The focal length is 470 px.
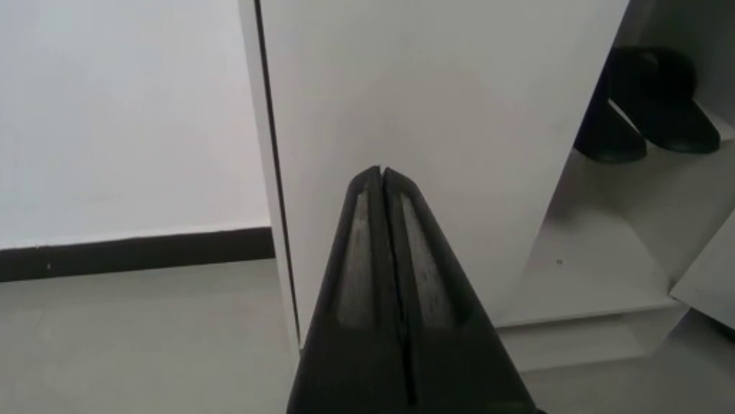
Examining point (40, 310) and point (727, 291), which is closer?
point (727, 291)

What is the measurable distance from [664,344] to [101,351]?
0.79 m

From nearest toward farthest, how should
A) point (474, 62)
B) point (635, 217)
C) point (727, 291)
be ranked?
point (474, 62)
point (727, 291)
point (635, 217)

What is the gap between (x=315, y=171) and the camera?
330mm

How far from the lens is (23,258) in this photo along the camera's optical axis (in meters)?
0.67

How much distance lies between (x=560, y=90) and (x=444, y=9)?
111mm

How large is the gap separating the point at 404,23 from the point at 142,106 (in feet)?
1.35

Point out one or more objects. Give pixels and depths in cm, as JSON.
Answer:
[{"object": "floor", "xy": [73, 341], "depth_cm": 63.2}]

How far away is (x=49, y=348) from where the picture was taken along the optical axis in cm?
62.4

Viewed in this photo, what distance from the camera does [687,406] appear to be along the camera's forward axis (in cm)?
62.5

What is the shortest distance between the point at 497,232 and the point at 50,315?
0.64 meters

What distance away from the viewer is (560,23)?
296mm

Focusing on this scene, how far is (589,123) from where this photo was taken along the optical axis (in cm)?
46.2

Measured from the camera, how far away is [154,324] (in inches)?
25.84

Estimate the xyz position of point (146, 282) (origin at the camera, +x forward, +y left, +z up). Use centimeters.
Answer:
(70.4, 34.0, -11.7)

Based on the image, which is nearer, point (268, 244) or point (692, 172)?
point (692, 172)

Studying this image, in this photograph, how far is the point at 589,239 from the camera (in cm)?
63.8

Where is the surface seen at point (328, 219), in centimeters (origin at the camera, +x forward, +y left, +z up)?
(36.5, 3.1, -1.0)
